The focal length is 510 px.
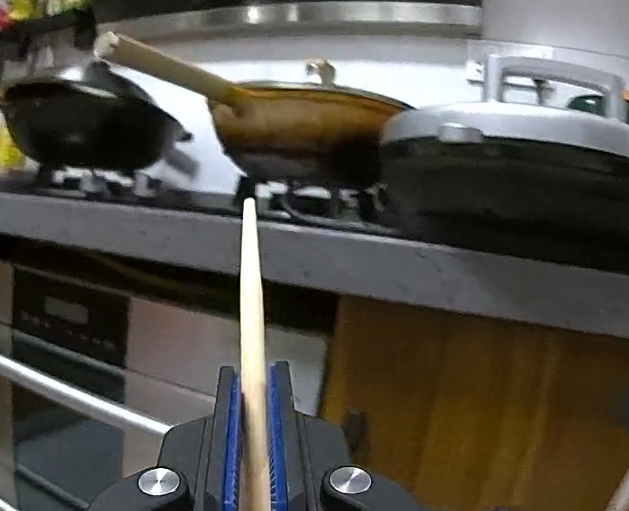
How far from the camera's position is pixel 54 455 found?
1.733ft

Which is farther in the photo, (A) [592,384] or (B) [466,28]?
(B) [466,28]

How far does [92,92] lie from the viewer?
0.774 metres

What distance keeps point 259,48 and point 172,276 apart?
68.5 cm

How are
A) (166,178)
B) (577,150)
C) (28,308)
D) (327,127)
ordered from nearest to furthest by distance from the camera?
(577,150) → (28,308) → (327,127) → (166,178)

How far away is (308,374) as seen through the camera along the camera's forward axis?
1.382 ft

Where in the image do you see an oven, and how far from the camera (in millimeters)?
[67,357], 512 millimeters

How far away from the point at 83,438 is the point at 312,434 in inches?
20.39

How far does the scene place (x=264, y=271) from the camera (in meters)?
0.401

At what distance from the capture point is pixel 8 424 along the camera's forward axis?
0.554m

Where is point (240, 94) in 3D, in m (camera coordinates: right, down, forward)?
(-0.091, -0.204, 0.616)

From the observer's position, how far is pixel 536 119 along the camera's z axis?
1.096 feet

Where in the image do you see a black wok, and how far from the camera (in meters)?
[83,126], 0.812 meters

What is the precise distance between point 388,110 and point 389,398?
1.253ft

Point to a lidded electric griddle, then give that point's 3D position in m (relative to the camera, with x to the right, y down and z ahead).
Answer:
[538,175], at (0.147, -0.051, 0.307)

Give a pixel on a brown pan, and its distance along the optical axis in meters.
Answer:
(298, 126), 0.618 meters

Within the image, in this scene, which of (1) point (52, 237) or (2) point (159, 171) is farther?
(2) point (159, 171)

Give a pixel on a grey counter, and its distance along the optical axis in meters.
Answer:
[422,274], 0.363 meters

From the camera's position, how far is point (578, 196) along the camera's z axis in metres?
0.303

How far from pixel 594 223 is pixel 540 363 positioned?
0.382 ft

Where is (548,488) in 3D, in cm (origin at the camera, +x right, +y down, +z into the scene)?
(19.8, 18.8, 35.7)

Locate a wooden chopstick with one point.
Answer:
(253,291)

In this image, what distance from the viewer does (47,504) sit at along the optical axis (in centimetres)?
54.0
